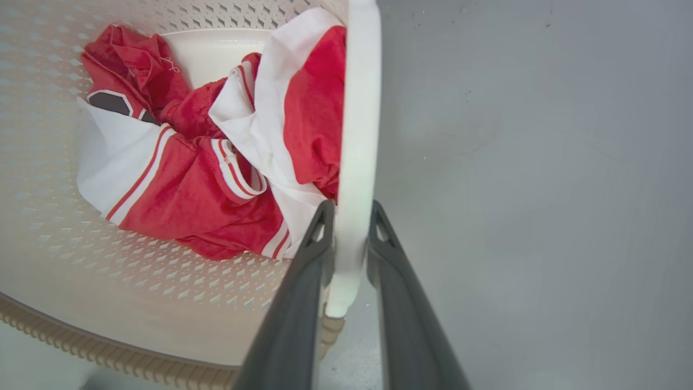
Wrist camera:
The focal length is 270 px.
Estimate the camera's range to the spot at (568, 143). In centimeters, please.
24.4cm
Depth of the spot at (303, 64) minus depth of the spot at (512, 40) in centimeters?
-4.0cm
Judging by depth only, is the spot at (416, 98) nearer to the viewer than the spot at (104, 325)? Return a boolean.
False
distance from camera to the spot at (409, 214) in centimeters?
28.1cm
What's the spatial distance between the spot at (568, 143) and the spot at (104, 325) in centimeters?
39.4cm
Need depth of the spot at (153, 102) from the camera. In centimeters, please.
26.3cm
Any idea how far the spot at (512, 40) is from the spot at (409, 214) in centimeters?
18.7cm
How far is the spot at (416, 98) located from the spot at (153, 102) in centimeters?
26.0cm
